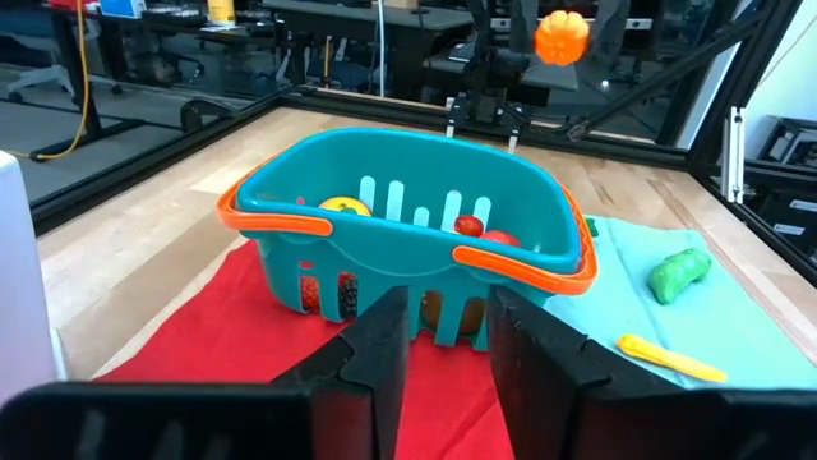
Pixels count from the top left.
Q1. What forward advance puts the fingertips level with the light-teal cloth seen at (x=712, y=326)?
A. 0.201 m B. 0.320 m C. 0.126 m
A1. A. 0.201 m

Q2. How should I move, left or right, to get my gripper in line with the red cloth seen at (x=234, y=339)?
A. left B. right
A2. A. left

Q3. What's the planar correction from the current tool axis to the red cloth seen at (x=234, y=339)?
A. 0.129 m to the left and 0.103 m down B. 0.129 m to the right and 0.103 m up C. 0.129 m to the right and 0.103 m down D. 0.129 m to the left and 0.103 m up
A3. A. 0.129 m to the left and 0.103 m down

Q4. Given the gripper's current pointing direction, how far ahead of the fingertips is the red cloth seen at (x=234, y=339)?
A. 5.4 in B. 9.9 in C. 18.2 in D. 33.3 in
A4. A. 5.4 in

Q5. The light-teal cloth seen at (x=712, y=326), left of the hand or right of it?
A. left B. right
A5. B. right

